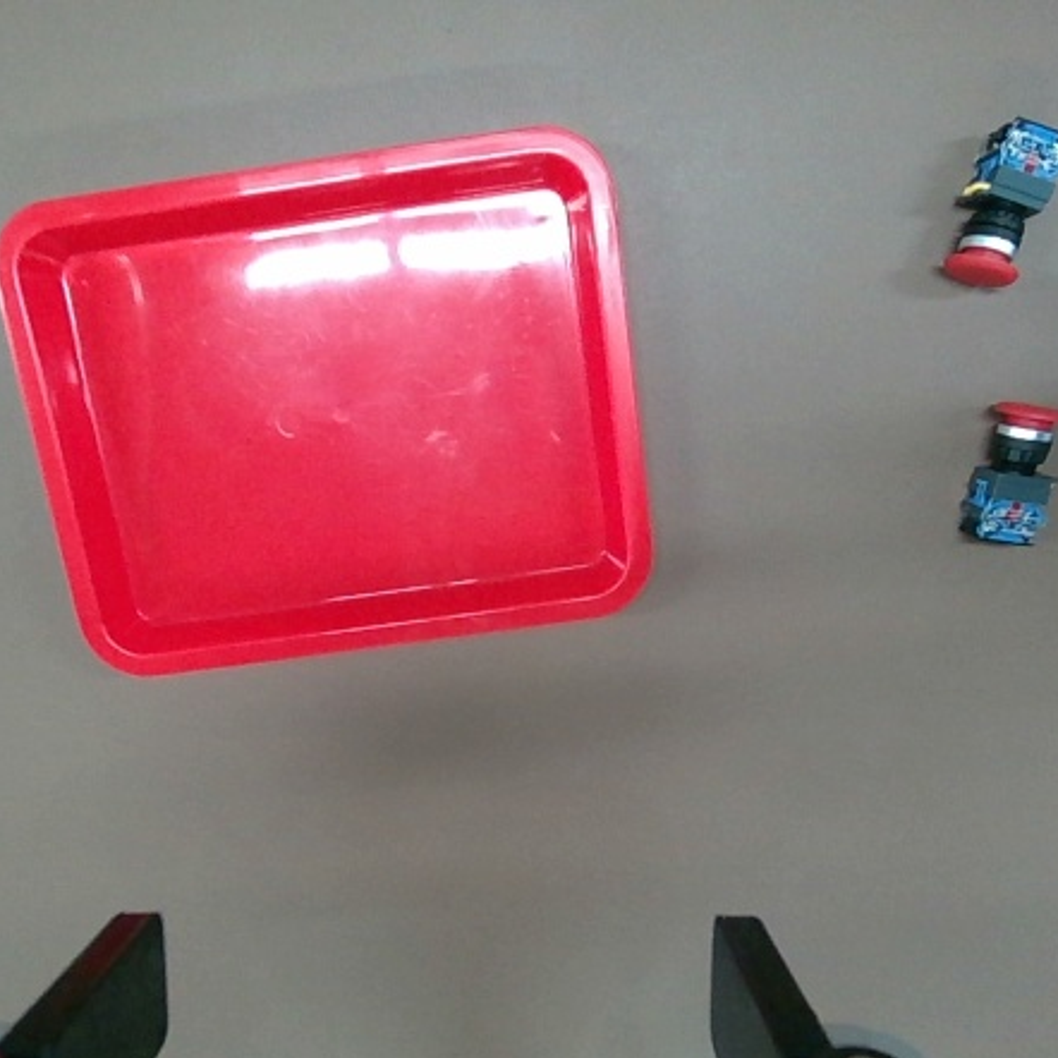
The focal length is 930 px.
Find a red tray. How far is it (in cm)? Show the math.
Location: (326, 396)
Opposite edges: (36, 448), (631, 363)
Span in the image = √((631 - 36)² + (448 - 363)²) = 601 px
True span ≈ 32.4 cm
Distance = focal length · true span / span in the image = 930 · 32.4 / 601 = 50.1 cm
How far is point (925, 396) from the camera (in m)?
0.531
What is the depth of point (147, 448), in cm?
53.1
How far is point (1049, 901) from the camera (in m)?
0.601
